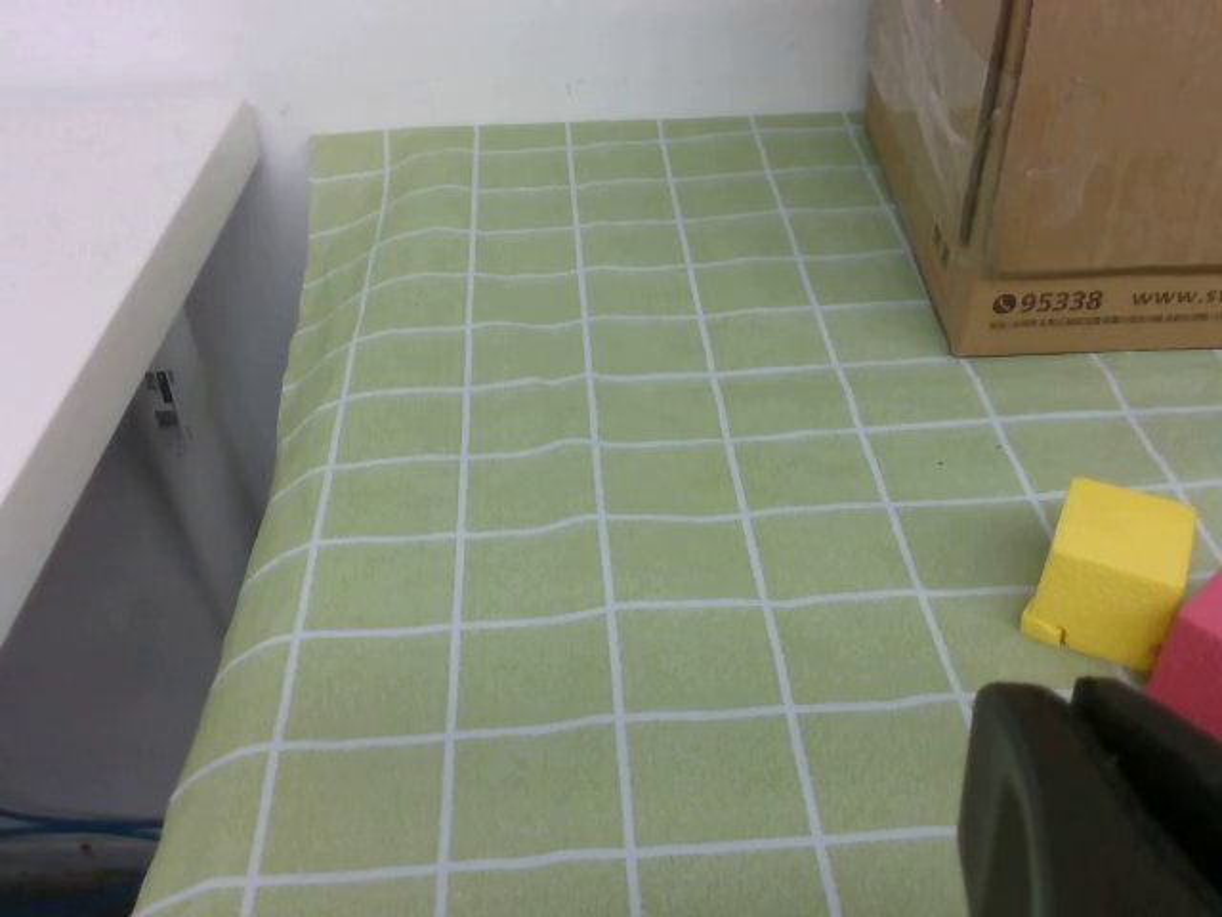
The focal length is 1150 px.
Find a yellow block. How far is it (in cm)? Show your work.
Position in the image: (1112, 575)
Edges: (1087, 653), (1140, 494)
Size in pixels = sqrt((1140 - 1087)^2 + (653 - 494)^2) = 168 px
Actual size: about 5.1 cm
Distance from the camera = focal length * actual size / size in pixels = 1150 * 5.1 / 168 = 34.9 cm
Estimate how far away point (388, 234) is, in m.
0.57
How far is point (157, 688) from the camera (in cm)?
82.8
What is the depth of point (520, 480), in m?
0.42
